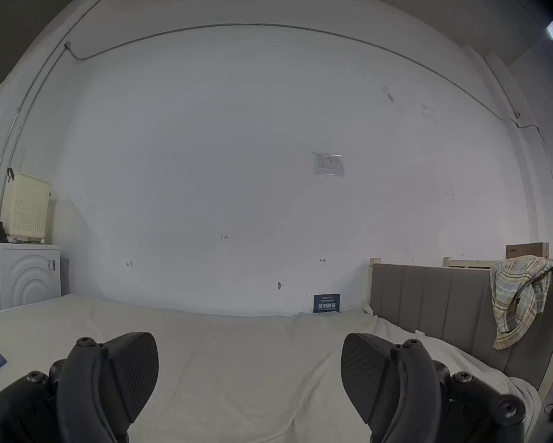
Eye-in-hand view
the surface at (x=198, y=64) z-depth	141 centimetres.
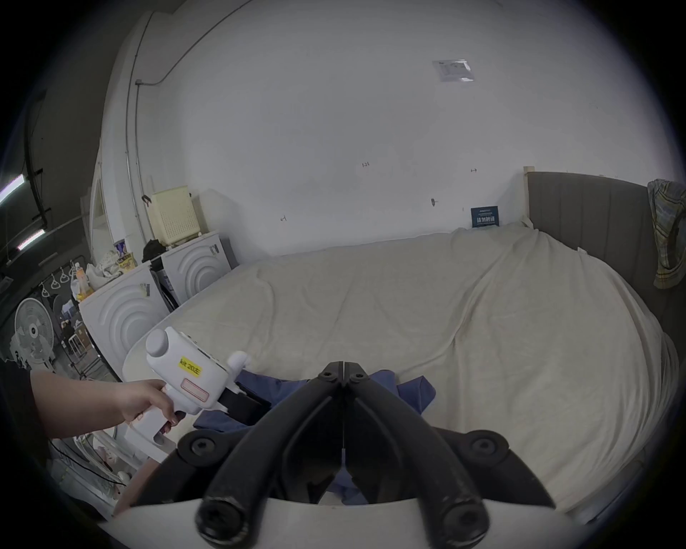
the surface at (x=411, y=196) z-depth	106 centimetres.
